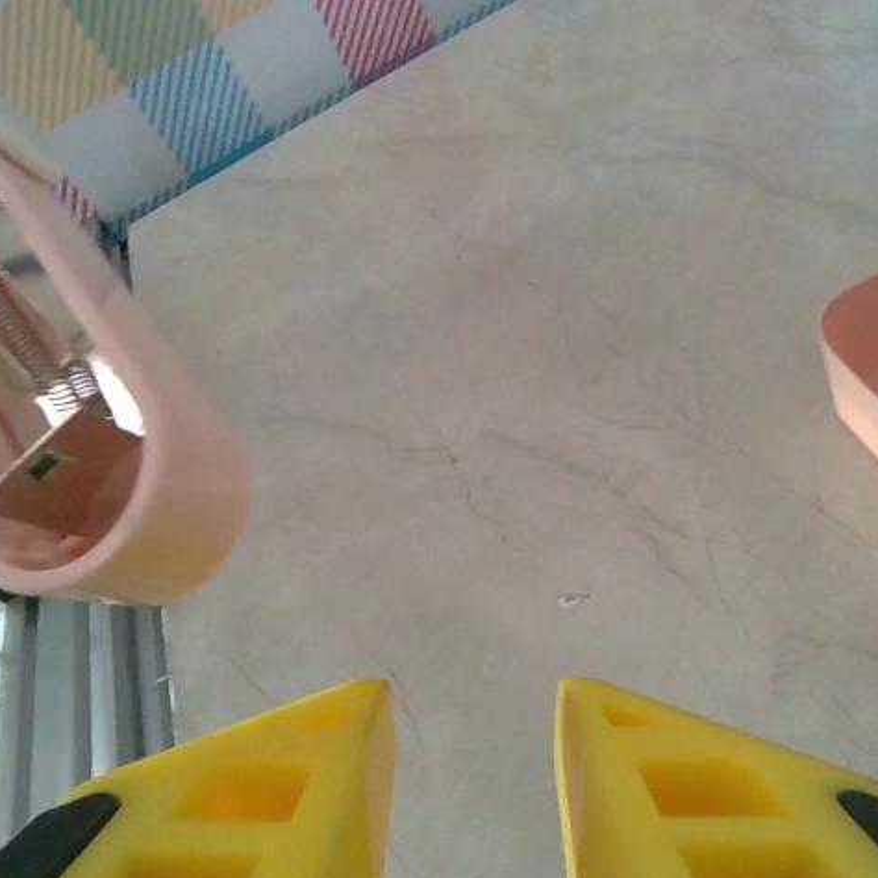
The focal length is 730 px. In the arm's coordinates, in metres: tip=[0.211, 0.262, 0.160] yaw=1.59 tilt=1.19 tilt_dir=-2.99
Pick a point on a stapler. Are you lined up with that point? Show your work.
Stapler: pixel (91, 475)
Going straight down, the gripper lands: below the picture
Offset right in the picture: about -0.025 m
Offset up in the picture: about 0.010 m
Picture right, in the arm's axes = (cos(yaw), sin(yaw)) = (cos(1.59), sin(1.59)) = (-0.019, 1.000)
Picture up, in the arm's axes = (-sin(yaw), cos(yaw)) = (-1.000, -0.019)
Move = offset right * picture right + offset up * picture up = -0.025 * (-0.019, 1.000) + 0.010 * (-1.000, -0.019) = (-0.010, -0.025) m
New position = tip + move = (0.211, 0.262) + (-0.010, -0.025) = (0.201, 0.237) m
Distance to move = sqrt((-0.010)^2 + (-0.025)^2) = 0.027 m
Lined up (within 0.02 m)? 0.027 >= 0.02, so no
